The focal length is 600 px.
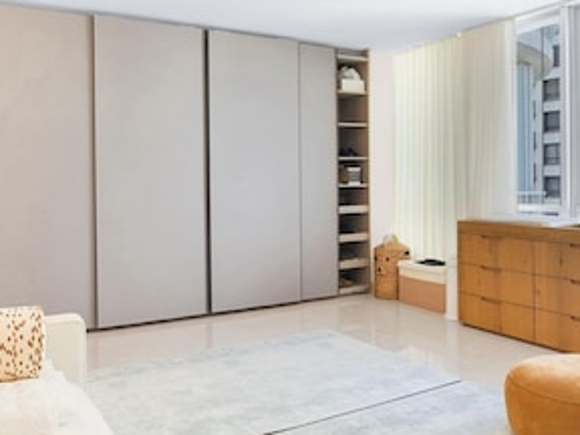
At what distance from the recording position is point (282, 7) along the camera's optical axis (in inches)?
168

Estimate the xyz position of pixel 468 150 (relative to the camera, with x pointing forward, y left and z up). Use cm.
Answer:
(490, -148, 57)

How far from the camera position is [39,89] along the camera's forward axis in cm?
424

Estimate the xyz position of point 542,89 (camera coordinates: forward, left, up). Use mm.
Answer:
(4525, -1966, 1000)

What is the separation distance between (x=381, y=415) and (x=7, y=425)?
1754mm

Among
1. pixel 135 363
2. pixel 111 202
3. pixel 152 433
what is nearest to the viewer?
pixel 152 433

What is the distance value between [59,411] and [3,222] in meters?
2.77

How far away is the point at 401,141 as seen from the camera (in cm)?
578

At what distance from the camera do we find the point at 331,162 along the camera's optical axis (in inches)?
218

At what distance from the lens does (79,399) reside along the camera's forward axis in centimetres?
199

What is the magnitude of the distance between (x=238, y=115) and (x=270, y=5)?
1070 mm

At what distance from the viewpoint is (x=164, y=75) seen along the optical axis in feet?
15.2

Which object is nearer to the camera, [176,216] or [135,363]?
[135,363]

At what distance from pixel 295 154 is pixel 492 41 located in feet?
6.21

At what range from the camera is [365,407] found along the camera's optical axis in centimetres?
301

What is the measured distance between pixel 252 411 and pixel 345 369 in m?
0.77

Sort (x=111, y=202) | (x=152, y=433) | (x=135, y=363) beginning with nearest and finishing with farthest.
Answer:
(x=152, y=433) < (x=135, y=363) < (x=111, y=202)

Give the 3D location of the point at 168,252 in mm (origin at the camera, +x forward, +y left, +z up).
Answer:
(4761, 940, -257)

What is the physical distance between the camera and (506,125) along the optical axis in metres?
4.53

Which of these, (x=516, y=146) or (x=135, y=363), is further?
(x=516, y=146)

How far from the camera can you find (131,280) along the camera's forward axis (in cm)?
463

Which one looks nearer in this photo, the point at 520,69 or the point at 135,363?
the point at 135,363

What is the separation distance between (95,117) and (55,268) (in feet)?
3.66
